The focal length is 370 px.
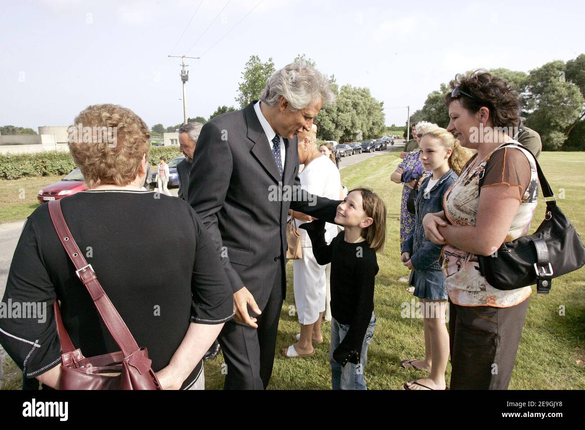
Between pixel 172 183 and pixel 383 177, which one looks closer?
pixel 172 183

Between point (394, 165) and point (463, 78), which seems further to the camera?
point (394, 165)

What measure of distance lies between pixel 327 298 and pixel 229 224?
2442mm

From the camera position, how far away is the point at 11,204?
44.4 feet

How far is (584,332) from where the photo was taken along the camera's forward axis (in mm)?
3891

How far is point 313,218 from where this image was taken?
149 inches

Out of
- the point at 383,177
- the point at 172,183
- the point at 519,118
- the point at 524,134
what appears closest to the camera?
the point at 519,118

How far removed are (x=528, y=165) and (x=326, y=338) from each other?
2853mm

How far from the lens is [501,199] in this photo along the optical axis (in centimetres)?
171

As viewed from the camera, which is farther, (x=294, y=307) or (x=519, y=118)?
(x=294, y=307)

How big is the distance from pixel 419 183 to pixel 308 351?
6.93 ft

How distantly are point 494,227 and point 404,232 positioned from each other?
2.77 meters

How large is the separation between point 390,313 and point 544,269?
2.82 metres

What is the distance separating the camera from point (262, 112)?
7.48ft

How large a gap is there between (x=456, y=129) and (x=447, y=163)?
4.23 ft

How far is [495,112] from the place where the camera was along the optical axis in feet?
6.21

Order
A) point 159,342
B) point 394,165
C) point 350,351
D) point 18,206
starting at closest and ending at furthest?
point 159,342 → point 350,351 → point 18,206 → point 394,165

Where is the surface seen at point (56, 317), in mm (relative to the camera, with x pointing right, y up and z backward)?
(-858, -373, -1325)

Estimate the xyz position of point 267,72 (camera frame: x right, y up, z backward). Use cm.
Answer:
(-250, 1400, -3591)

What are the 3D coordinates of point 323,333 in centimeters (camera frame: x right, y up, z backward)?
(35, -134, -412)

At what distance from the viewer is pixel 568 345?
12.1 ft

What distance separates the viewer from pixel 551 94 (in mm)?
43781

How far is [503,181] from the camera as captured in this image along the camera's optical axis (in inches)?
66.9
